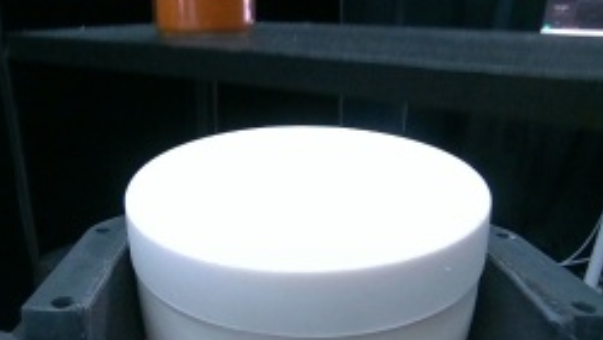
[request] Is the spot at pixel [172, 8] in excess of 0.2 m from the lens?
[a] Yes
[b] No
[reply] a
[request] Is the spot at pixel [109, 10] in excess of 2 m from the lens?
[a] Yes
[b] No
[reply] b
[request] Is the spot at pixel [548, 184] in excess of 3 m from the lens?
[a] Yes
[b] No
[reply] b
